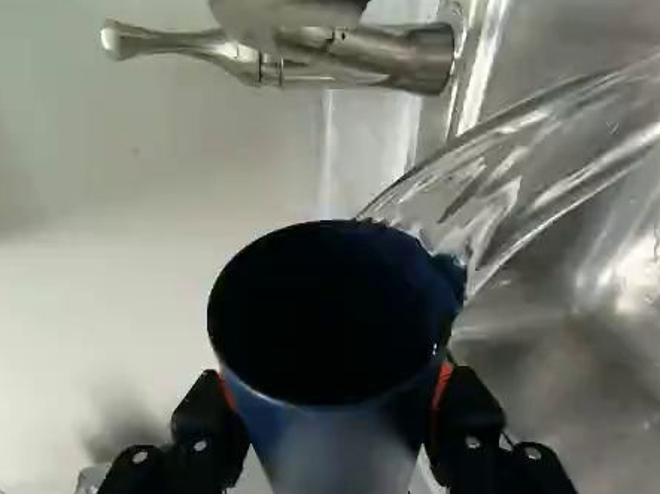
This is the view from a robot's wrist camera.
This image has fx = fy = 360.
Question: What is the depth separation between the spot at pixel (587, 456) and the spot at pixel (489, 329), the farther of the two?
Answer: 11.8 centimeters

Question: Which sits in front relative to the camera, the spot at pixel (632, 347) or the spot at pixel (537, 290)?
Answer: the spot at pixel (632, 347)

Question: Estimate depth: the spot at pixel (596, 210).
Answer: 38.8 centimeters

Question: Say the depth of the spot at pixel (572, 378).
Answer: 34.1 centimeters

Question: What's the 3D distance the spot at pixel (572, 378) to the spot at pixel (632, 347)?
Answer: 8.6 centimeters

